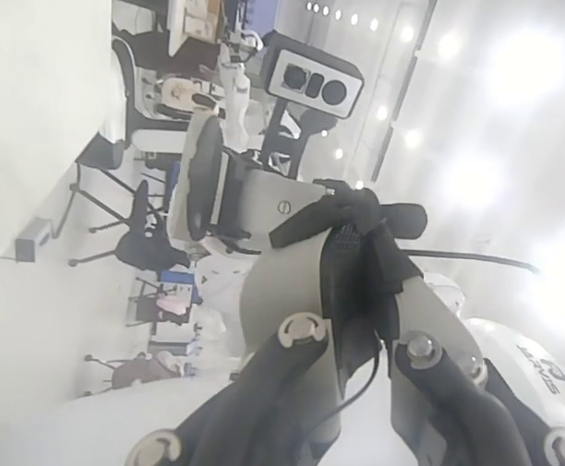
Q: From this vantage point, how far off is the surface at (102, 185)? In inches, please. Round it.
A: Approx. 140 in
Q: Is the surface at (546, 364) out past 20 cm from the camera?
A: Yes
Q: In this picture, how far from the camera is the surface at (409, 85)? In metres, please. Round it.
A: Approx. 6.18 m
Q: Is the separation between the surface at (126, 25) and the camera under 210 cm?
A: No
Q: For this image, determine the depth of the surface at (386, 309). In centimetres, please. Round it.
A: Approx. 11 cm
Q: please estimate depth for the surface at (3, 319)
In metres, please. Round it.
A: Approx. 2.27 m
